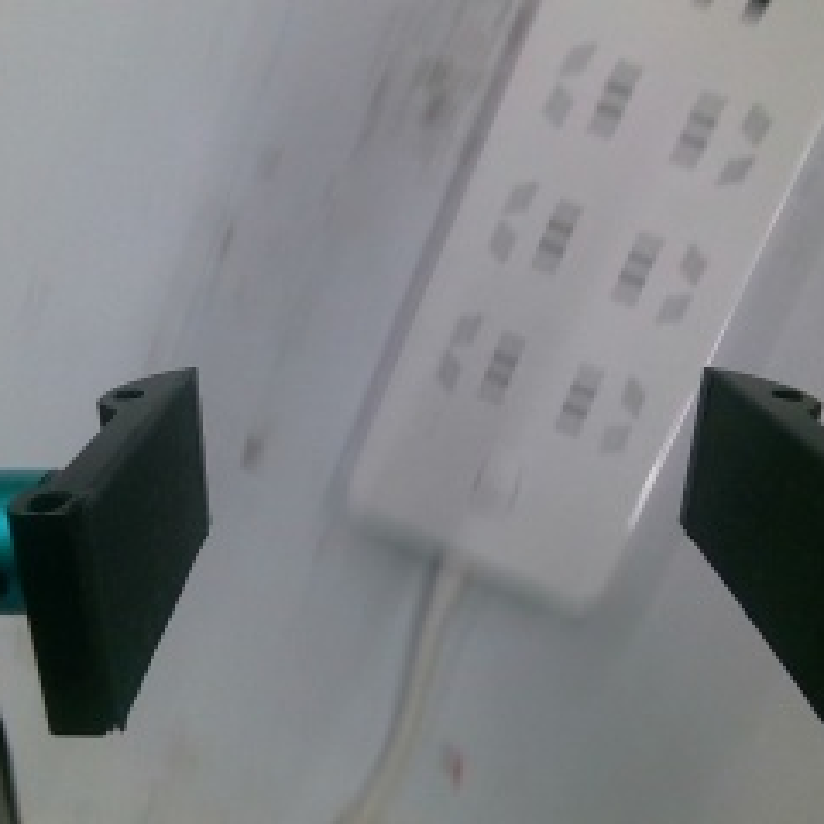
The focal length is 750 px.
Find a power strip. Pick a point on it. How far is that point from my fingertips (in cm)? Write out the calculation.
Where the fingertips would meet: at (445, 461), depth ≈ 11.4 cm
Power strip: at (588, 293), depth ≈ 21.8 cm
Ahead = object depth - fingertip depth = 21.8 - 11.4 = 10.4 cm
Right of the fingertips ≈ 5.1 cm
Down from the fingertips ≈ -4.2 cm
Straight-line distance = √(ahead² + right² + down²) = √(10.4² + 5.1² + (-4.2)²) = 12.3 cm
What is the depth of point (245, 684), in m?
0.279
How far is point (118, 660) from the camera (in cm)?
7.9
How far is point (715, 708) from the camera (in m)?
0.254
